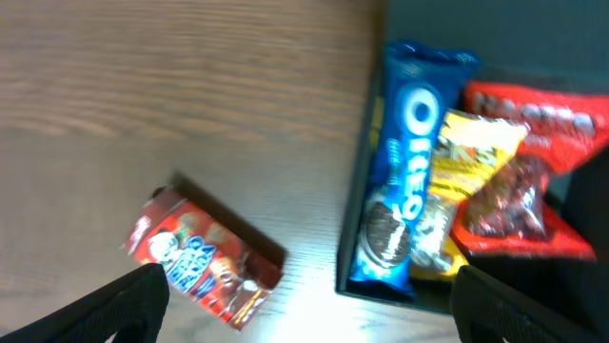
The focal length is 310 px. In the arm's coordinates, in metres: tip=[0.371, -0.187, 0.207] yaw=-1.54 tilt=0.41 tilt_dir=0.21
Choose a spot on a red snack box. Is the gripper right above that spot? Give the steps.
Red snack box: at (221, 272)
Spot straight below the gripper: (322, 194)
Error right in the image ≈ -0.090 m
Error up in the image ≈ -0.068 m
Image right, in the arm's axes = (cos(yaw), sin(yaw)) = (cos(-1.54), sin(-1.54)) = (0.031, -1.000)
Image up, in the arm's axes = (-sin(yaw), cos(yaw)) = (1.000, 0.031)
Move = error right · image right + error up · image up = -0.090 · (0.031, -1.000) + (-0.068) · (1.000, 0.031) = (-0.071, 0.088) m
Target = tip + move = (0.371, -0.187) + (-0.071, 0.088) = (0.300, -0.099) m
Length of the move = √((-0.071)² + 0.088²) = 0.113 m
Lined up (within 0.02 m)? 0.113 ≥ 0.02, so no
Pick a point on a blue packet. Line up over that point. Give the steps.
Blue packet: at (428, 71)
Spot straight below the gripper: (322, 194)
Error right in the image ≈ 0.071 m
Error up in the image ≈ 0.094 m
Image right, in the arm's axes = (cos(yaw), sin(yaw)) = (cos(-1.54), sin(-1.54)) = (0.031, -1.000)
Image up, in the arm's axes = (-sin(yaw), cos(yaw)) = (1.000, 0.031)
Move = error right · image right + error up · image up = 0.071 · (0.031, -1.000) + 0.094 · (1.000, 0.031) = (0.096, -0.068) m
Target = tip + move = (0.371, -0.187) + (0.096, -0.068) = (0.467, -0.255) m
Length of the move = √(0.096² + (-0.068)²) = 0.118 m
Lined up to begin with (within 0.02 m)? 0.118 ≥ 0.02, so no
